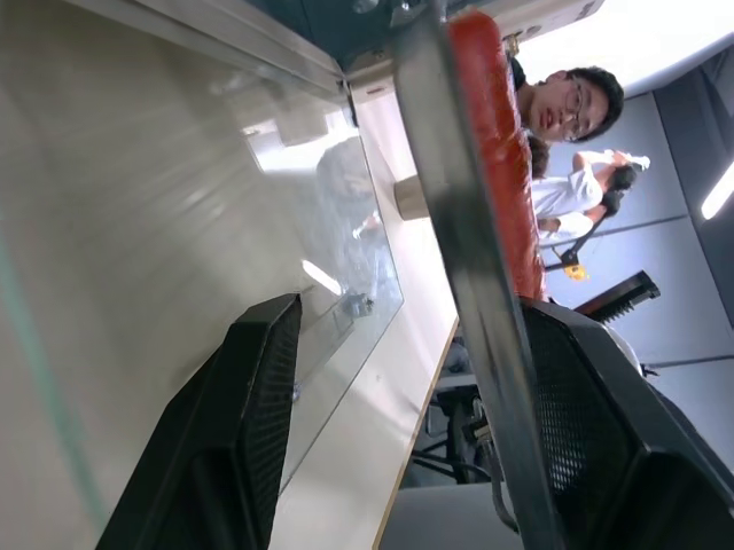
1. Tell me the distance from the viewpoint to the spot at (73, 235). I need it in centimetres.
10.7 cm
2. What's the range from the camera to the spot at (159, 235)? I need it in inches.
5.2 in
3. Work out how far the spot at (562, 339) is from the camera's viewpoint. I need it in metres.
0.073 m
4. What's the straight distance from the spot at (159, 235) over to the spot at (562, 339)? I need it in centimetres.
11.2 cm
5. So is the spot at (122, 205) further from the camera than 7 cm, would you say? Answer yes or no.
yes
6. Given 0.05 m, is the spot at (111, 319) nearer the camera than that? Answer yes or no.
no
